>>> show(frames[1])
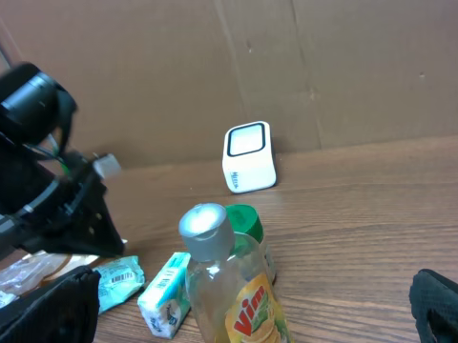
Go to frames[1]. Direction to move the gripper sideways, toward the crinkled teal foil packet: left.
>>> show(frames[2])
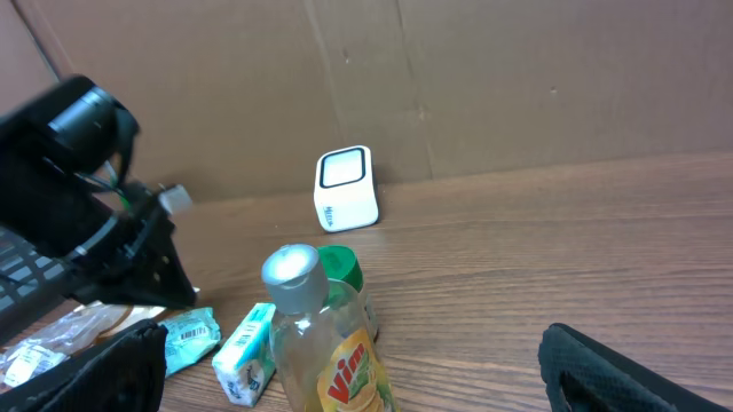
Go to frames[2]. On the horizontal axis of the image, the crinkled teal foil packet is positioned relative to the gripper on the left.
